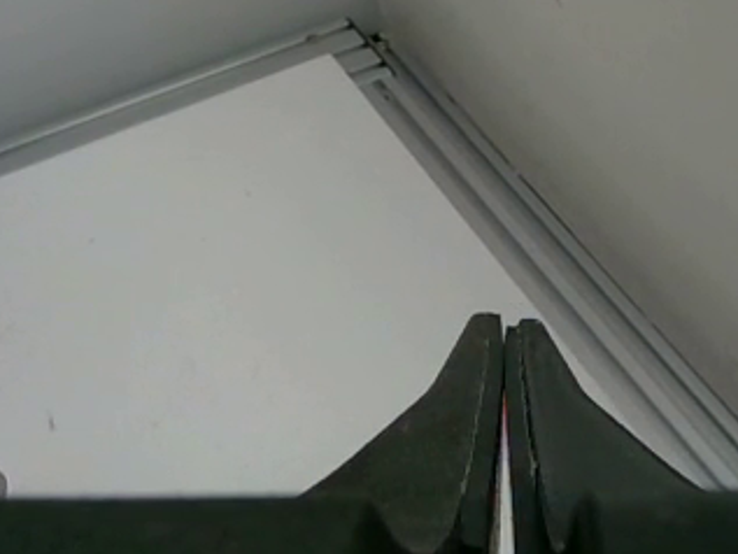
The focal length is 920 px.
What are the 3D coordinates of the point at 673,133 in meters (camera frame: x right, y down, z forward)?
(0.157, -0.074, 0.453)

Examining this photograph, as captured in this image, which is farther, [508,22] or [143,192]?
[143,192]

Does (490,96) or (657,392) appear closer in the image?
(657,392)

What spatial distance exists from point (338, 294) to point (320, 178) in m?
0.102

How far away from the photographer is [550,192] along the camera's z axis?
24.64 inches

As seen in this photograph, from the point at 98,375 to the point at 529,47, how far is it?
0.322 metres

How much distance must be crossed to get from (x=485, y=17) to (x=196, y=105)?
0.233m

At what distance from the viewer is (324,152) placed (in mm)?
658

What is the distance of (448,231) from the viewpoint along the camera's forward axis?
60.0cm

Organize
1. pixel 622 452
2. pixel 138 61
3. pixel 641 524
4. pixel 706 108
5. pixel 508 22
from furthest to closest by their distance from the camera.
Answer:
pixel 138 61, pixel 508 22, pixel 706 108, pixel 622 452, pixel 641 524

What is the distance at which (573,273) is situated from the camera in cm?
59.6

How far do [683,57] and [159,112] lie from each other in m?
0.432

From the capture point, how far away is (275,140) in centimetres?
67.1

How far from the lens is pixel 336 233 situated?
61.0cm

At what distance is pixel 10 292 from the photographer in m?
0.612

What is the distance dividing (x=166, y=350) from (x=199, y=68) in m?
0.283

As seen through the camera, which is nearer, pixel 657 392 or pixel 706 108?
pixel 706 108

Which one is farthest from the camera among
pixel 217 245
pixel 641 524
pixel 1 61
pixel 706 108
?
pixel 1 61

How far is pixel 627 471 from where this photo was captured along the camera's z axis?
8.3 centimetres

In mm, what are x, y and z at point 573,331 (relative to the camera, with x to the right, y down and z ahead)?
(125, 34, 553)

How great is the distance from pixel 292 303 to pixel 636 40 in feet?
0.863

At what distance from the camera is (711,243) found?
465 millimetres

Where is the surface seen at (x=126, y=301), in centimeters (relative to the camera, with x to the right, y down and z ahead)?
(-14.6, 1.4, 59.5)
